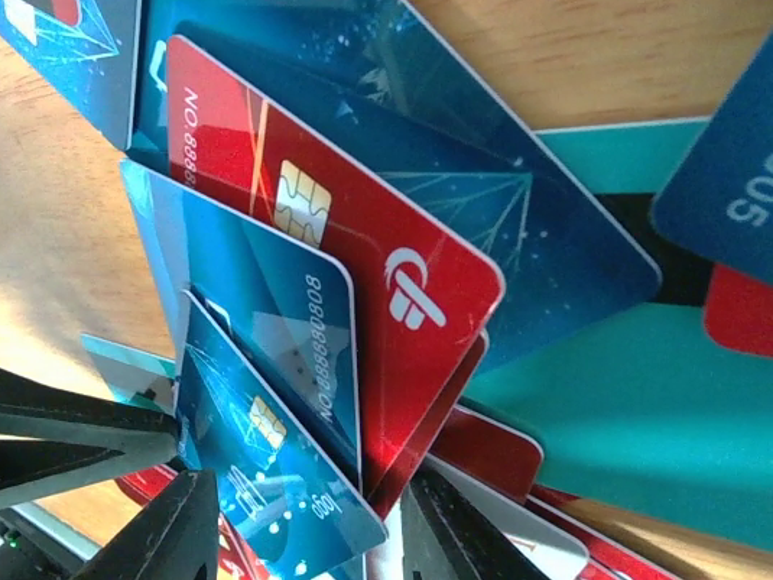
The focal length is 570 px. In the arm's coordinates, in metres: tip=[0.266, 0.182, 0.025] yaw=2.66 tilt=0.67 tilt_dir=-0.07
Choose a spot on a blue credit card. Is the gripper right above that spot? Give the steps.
Blue credit card: pixel (289, 501)
Where the gripper would land: (322, 484)
Error right in the picture ≈ -0.009 m
Error up in the picture ≈ -0.016 m
Picture right, in the arm's axes = (cos(yaw), sin(yaw)) = (cos(2.66), sin(2.66)) = (-0.886, 0.463)
Picture up, in the arm's axes = (-sin(yaw), cos(yaw)) = (-0.463, -0.886)
Move = error right × picture right + error up × picture up = -0.009 × (-0.886, 0.463) + (-0.016) × (-0.463, -0.886) = (0.015, 0.010) m
New position = tip + move = (0.266, 0.182) + (0.015, 0.010) = (0.281, 0.192) m
Distance to move = √(0.015² + 0.010²) = 0.018 m
Lined up (within 0.02 m)? 0.018 < 0.02, so yes
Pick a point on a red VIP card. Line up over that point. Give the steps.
Red VIP card: pixel (739, 303)
Where the gripper would land: (322, 484)
Error right in the picture ≈ 0.040 m
Error up in the picture ≈ 0.053 m
Picture right, in the arm's axes = (cos(yaw), sin(yaw)) = (cos(2.66), sin(2.66)) = (-0.886, 0.463)
Picture up, in the arm's axes = (-sin(yaw), cos(yaw)) = (-0.463, -0.886)
Move = error right × picture right + error up × picture up = 0.040 × (-0.886, 0.463) + 0.053 × (-0.463, -0.886) = (-0.060, -0.028) m
New position = tip + move = (0.266, 0.182) + (-0.060, -0.028) = (0.206, 0.154) m
Distance to move = √((-0.060)² + (-0.028)²) = 0.066 m
Lined up before the move (within 0.02 m)? 0.066 ≥ 0.02, so no
